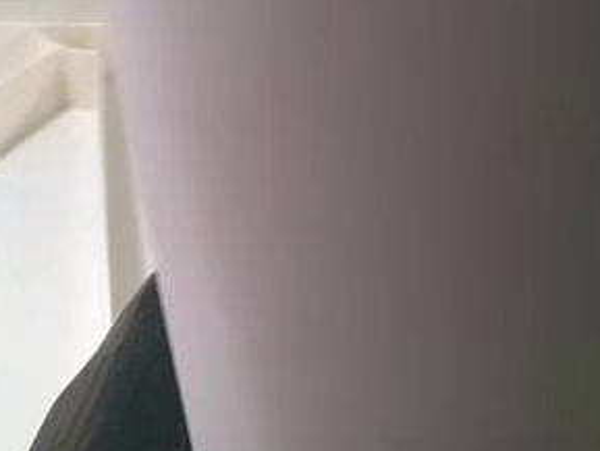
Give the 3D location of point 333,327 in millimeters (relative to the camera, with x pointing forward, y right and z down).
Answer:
(56, 2, 7)

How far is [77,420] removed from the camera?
6.8 centimetres

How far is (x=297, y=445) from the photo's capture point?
62 mm

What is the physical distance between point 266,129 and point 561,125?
18 millimetres

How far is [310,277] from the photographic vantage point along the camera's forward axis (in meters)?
0.06

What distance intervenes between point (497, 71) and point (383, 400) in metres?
0.03

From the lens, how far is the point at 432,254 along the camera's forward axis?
0.168ft

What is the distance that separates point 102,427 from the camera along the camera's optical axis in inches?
2.61

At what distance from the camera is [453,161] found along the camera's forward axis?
0.157ft

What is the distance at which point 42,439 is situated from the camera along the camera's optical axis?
0.227ft

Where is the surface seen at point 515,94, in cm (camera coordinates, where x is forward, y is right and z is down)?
(4.5, 1.2, -0.7)

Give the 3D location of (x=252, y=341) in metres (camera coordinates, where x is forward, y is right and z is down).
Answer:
(0.061, -0.003, 0.008)

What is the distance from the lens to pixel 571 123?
0.148 ft

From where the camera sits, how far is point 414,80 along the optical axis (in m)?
0.05
